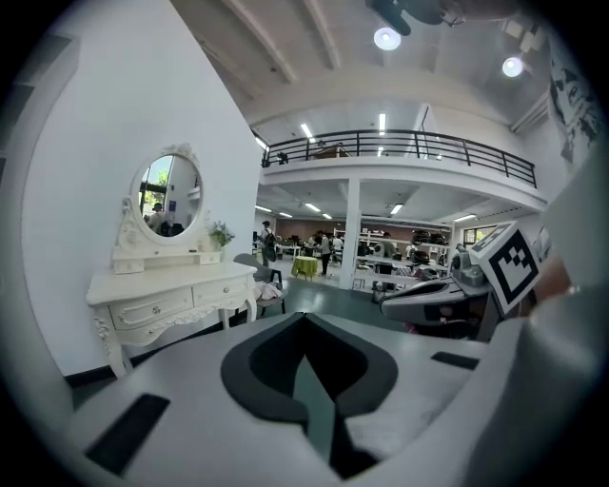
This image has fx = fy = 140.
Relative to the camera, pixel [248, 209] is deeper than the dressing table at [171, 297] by 0.94 metres.
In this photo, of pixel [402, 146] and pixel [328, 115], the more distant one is pixel [328, 115].
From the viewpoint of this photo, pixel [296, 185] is 3.39 metres away.
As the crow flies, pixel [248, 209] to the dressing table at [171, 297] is 1.13 metres.
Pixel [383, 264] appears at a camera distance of 2.76 metres.
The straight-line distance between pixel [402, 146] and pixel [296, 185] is 2.64 metres.
